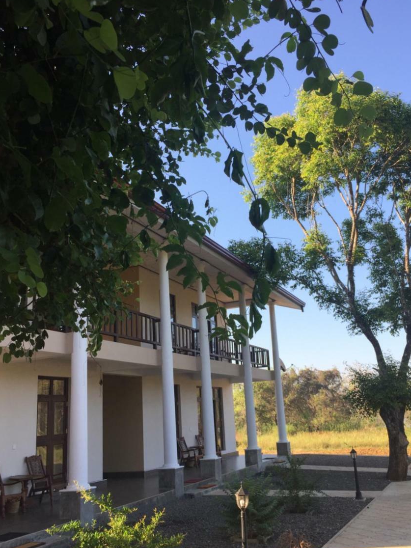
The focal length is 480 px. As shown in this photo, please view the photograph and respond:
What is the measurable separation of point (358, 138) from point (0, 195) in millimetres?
14388

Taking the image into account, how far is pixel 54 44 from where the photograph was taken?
2312 mm

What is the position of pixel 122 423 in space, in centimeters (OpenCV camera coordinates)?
(-253, 455, 1470)

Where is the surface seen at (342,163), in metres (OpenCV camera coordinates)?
(4.03, -3.25, 14.33)

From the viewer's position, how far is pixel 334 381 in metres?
42.2

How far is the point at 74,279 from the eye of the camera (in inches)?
136

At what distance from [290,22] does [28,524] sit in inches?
339

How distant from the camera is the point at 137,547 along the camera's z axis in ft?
15.1

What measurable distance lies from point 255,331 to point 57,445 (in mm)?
11055

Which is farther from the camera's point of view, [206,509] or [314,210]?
[314,210]

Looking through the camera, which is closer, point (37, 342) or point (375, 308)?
point (37, 342)

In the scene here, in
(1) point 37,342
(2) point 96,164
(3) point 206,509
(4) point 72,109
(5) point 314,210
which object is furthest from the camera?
(5) point 314,210

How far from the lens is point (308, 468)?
624 inches

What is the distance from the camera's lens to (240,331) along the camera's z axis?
2563 millimetres

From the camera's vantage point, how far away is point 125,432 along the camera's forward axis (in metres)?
14.5

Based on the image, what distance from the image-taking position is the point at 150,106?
3.03m

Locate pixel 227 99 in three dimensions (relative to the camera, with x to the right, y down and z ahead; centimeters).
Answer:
(12, -98, 273)

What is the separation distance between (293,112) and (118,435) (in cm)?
1158

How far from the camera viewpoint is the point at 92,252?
348 cm

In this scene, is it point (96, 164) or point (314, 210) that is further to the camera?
point (314, 210)

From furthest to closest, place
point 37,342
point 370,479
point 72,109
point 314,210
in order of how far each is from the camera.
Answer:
point 314,210
point 370,479
point 37,342
point 72,109

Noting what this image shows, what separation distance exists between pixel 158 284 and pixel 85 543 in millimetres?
11974

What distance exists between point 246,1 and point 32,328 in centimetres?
286
